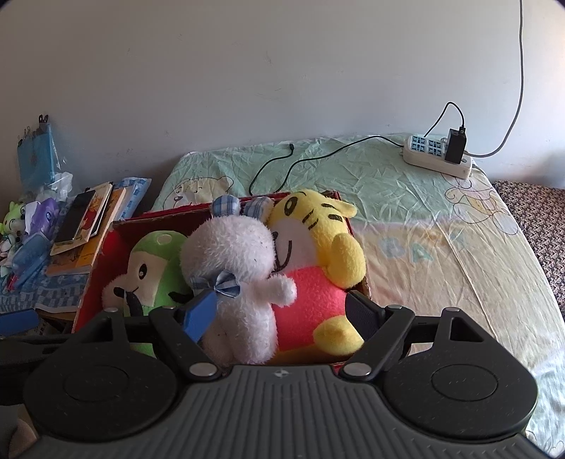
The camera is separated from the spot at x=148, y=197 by 739 millimeters.
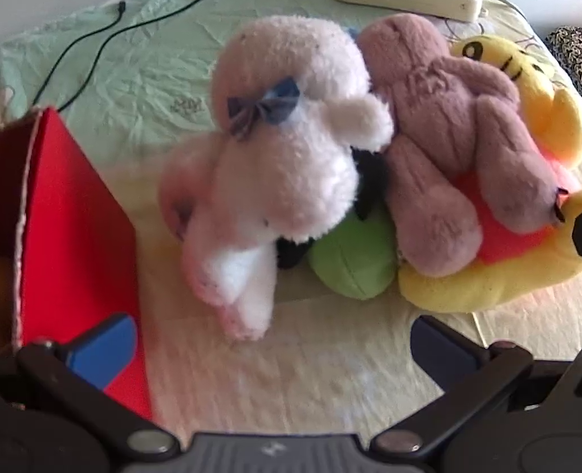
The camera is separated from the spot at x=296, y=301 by 262 millimeters.
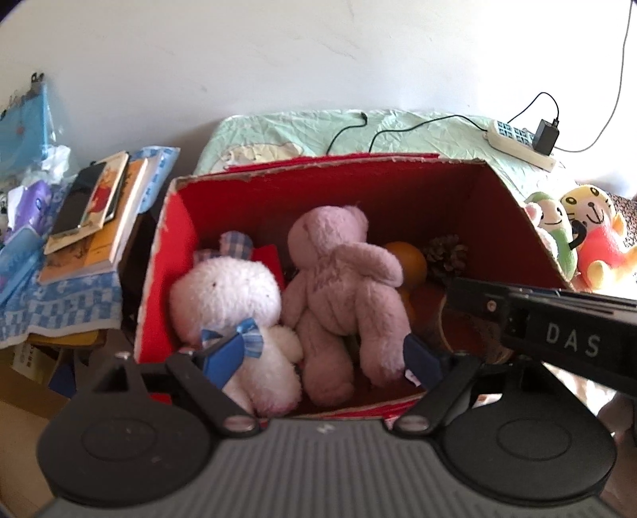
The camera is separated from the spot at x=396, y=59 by 477 millimeters.
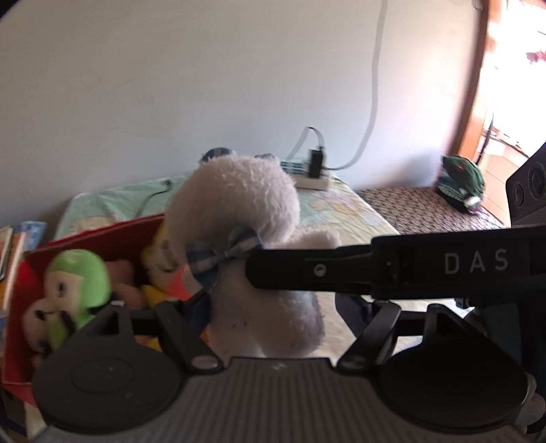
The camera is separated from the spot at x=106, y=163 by 530 millimeters.
